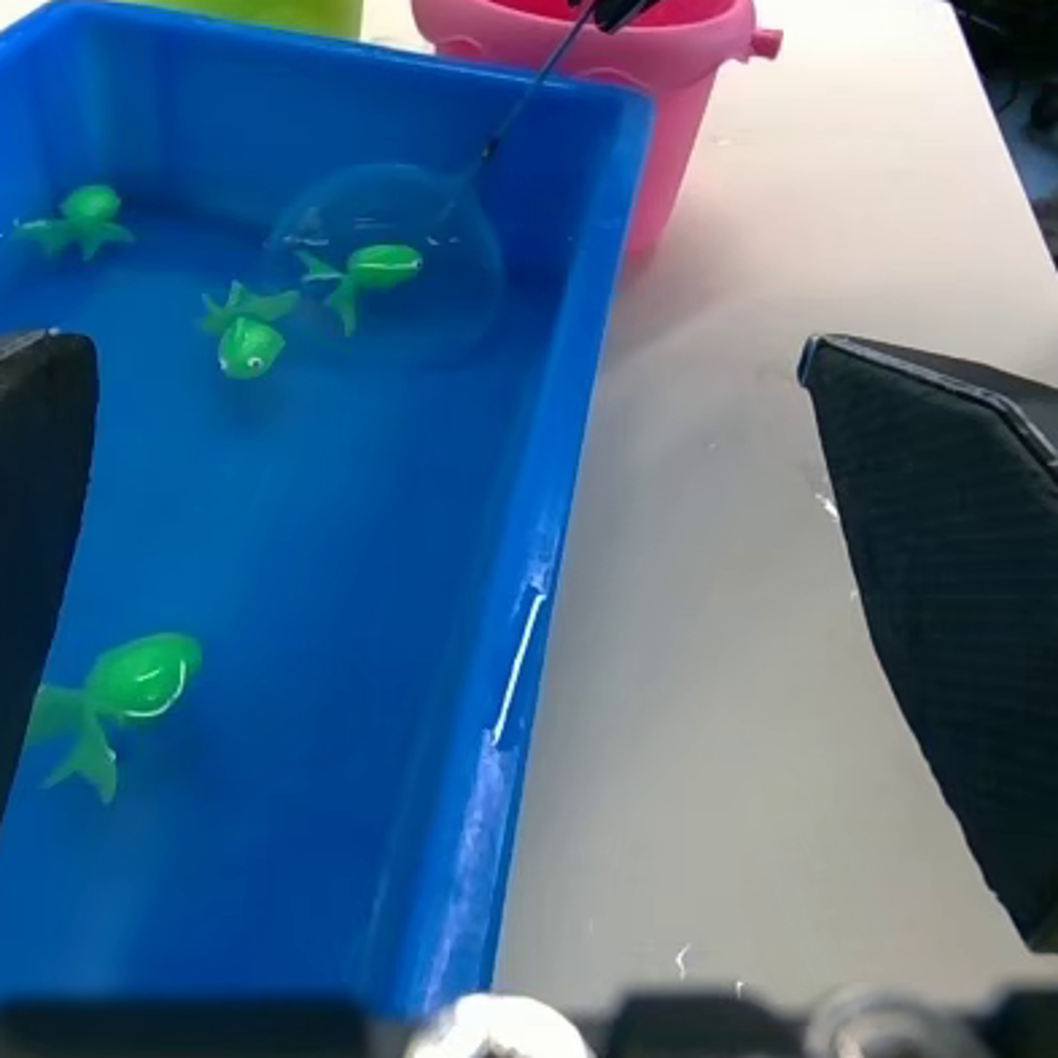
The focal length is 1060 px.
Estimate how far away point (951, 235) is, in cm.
41.0
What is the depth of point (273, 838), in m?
0.190
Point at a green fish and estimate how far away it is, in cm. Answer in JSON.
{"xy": [141, 677], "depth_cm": 20.3}
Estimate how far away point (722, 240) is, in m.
0.392
